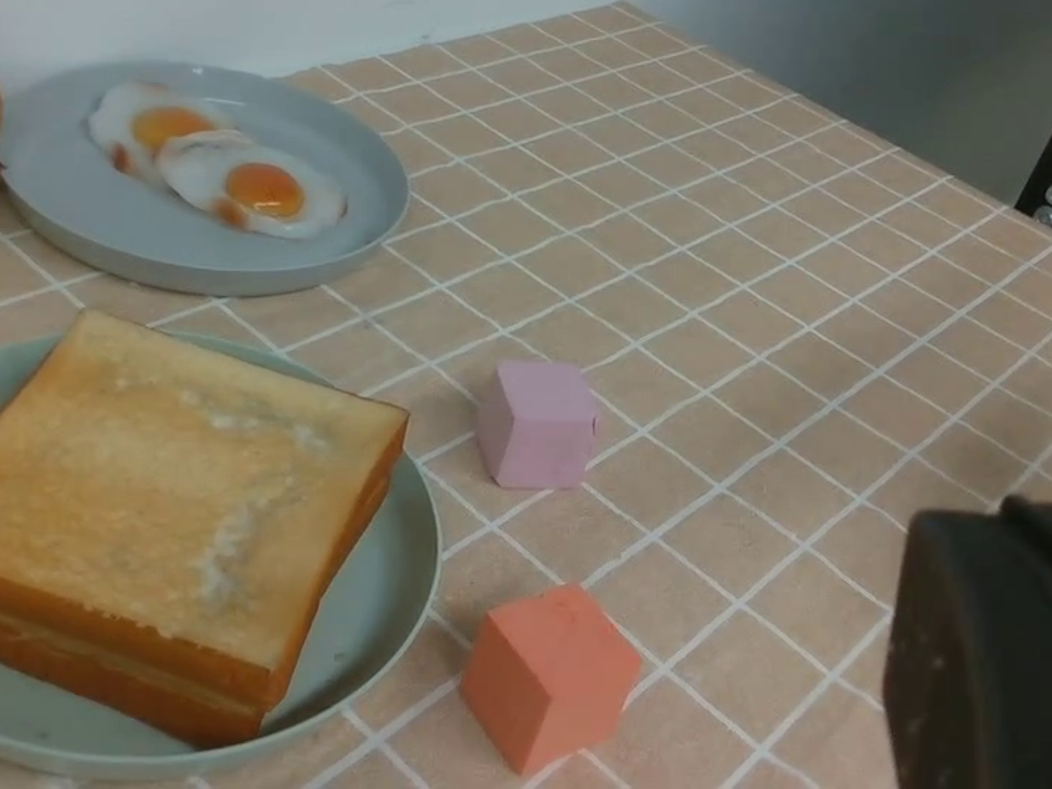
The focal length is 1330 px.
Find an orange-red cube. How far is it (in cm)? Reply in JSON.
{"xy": [549, 676], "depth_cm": 38.3}
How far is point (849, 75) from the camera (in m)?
1.361
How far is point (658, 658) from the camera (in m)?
0.445
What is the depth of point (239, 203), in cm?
60.2
